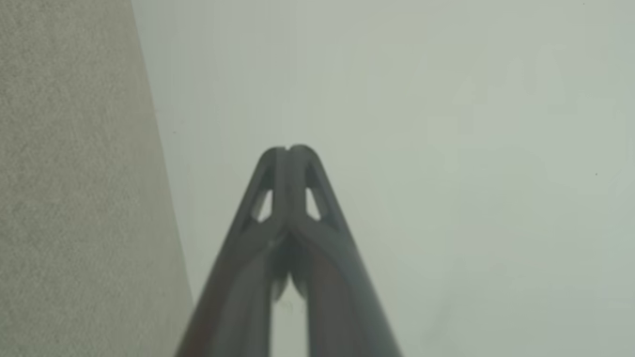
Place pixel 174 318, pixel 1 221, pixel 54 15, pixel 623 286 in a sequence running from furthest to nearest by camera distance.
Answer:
pixel 623 286 > pixel 174 318 > pixel 54 15 > pixel 1 221

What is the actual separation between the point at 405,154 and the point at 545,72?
23.1cm

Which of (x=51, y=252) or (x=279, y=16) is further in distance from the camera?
(x=279, y=16)

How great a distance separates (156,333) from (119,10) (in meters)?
0.28

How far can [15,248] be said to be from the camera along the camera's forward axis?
0.713 ft

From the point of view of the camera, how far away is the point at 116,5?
0.32 m

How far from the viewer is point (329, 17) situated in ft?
1.88

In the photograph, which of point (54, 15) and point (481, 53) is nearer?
point (54, 15)

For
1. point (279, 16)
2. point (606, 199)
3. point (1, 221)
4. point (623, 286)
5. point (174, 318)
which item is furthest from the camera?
point (623, 286)

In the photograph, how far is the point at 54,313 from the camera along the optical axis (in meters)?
0.26

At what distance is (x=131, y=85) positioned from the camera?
0.35m

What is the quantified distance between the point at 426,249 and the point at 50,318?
2.318 ft

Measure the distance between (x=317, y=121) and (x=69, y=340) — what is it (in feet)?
1.51

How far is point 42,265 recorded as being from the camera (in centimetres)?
24.0

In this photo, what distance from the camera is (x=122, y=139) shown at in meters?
0.34

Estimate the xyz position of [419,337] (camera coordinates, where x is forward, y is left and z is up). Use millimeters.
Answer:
(1045, -218, -344)

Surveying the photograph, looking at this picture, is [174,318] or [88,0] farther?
[174,318]

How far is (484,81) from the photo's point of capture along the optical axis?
0.65 m

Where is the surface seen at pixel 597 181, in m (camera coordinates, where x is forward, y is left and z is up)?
(0.780, -0.467, -0.005)

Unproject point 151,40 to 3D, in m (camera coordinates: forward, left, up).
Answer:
(0.578, 0.219, 0.180)

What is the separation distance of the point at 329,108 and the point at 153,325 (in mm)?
374

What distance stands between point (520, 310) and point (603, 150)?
41.3cm

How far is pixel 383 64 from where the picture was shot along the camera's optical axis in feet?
2.04
